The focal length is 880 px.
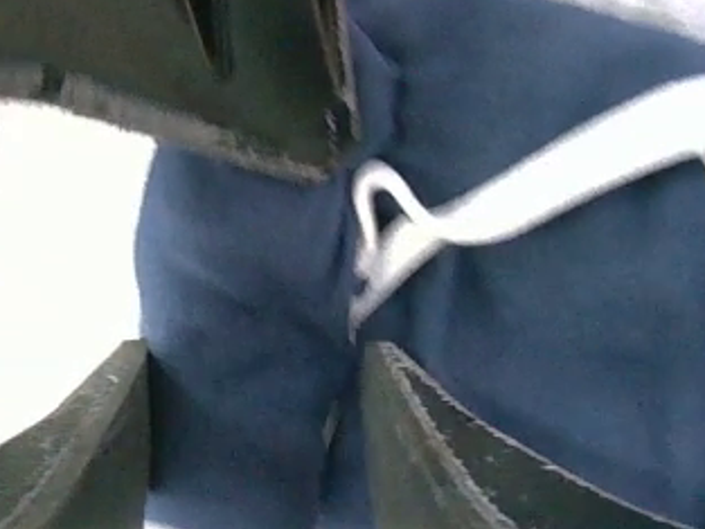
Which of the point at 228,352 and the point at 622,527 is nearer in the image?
the point at 622,527

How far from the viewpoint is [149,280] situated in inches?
5.55

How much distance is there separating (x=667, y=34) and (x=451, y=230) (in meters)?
0.043

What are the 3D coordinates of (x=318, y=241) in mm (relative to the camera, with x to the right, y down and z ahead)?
(-6, -4, 143)

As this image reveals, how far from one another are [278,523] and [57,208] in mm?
85

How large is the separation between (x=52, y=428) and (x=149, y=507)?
0.047m

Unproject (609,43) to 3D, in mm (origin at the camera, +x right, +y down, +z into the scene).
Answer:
(38, -33, 135)

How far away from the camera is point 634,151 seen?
131mm

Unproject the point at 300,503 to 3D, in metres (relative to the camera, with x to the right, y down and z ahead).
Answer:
(-0.009, 0.041, 0.151)

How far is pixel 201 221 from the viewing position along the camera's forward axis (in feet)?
0.449

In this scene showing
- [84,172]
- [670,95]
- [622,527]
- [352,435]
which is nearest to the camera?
[622,527]

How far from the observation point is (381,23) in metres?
0.147

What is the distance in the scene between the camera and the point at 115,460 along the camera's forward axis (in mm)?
111

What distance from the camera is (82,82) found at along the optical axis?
3.60 inches

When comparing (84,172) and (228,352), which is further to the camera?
(84,172)

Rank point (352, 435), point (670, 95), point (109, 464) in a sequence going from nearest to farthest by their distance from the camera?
point (109, 464) < point (670, 95) < point (352, 435)

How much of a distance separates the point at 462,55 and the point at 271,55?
0.122 ft

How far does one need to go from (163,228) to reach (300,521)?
5.6 centimetres

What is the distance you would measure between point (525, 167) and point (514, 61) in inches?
0.66

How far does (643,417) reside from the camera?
0.459 feet

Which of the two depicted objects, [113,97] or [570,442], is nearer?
[113,97]

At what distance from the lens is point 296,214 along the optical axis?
5.55 inches

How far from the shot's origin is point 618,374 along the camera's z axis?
0.461 feet
